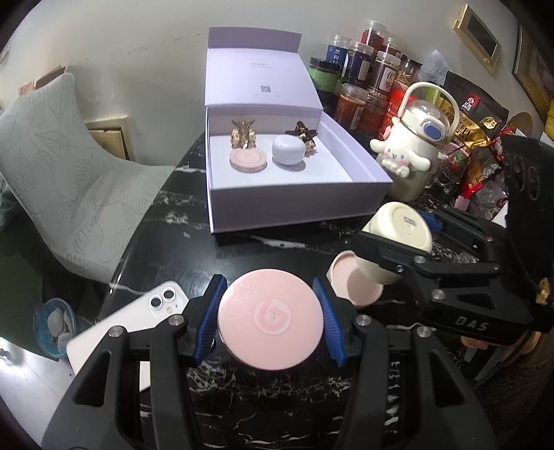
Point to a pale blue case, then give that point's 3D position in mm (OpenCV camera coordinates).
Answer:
[288,151], at (25, -100, 291)

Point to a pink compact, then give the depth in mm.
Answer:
[248,160], 294 mm

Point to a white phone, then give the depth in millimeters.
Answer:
(139,318), 142 millimeters

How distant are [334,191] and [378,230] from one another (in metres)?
0.099

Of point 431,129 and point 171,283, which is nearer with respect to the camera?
point 171,283

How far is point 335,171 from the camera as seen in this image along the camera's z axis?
32.7 centimetres

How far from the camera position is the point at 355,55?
13.39 inches

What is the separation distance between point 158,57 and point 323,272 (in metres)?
0.743

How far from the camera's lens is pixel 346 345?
6.7 centimetres

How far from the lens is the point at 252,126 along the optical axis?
1.187ft

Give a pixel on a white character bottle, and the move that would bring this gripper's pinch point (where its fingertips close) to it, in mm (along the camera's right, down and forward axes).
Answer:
(414, 152), offset (193, -128, 97)

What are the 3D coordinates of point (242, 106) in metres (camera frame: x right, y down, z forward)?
(-0.048, -0.200, 0.328)

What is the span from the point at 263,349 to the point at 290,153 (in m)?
0.264

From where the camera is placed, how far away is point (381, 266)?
116mm

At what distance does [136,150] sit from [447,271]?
96.4 centimetres

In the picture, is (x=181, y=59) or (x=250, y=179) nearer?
(x=250, y=179)

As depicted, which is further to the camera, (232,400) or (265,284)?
(232,400)

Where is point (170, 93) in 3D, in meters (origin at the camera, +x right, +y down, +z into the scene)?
(-0.332, -0.424, 0.551)

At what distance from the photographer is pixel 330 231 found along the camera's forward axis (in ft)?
0.812

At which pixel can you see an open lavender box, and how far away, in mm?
[294, 204], 221 mm

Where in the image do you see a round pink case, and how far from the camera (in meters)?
(271,320), 0.087 meters

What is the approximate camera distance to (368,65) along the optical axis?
356 mm

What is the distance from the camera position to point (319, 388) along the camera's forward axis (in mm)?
133
